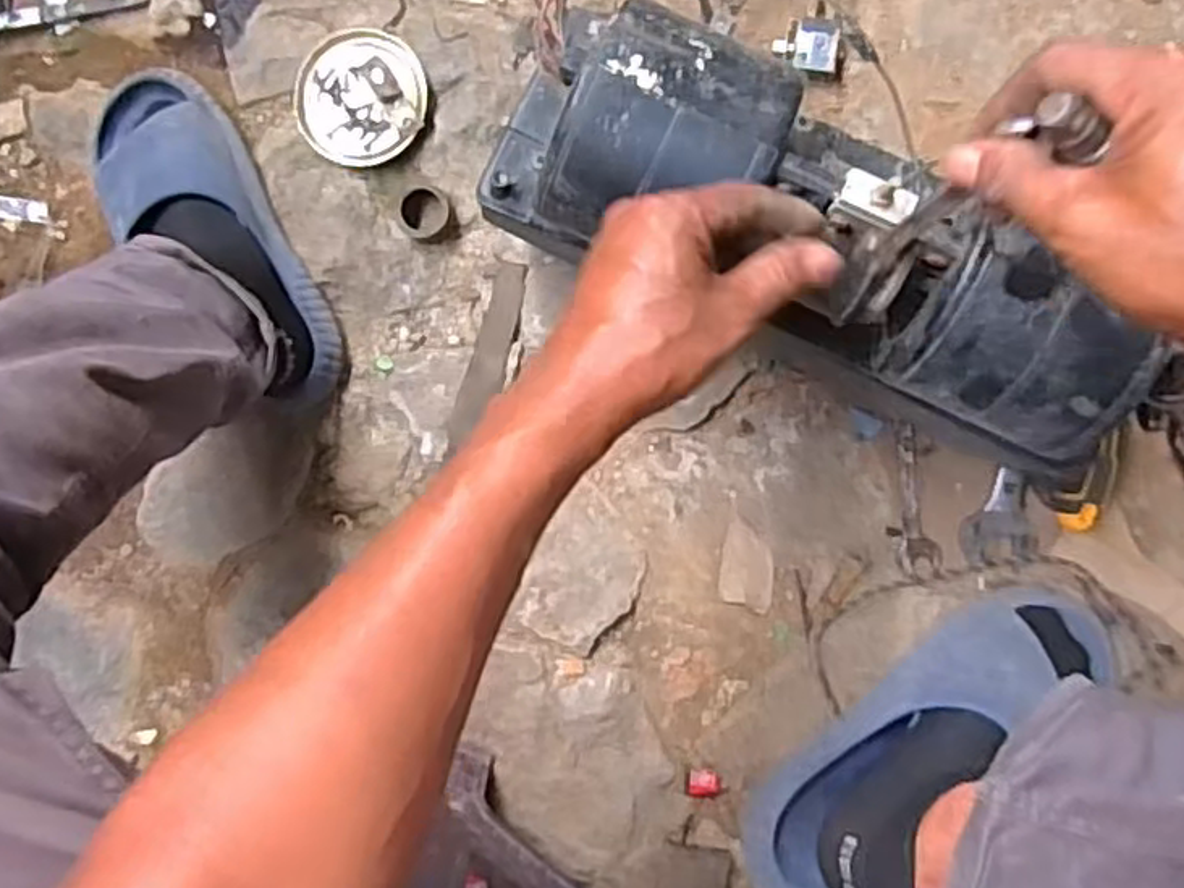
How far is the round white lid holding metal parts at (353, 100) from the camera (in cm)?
80.7
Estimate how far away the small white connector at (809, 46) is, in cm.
78.2
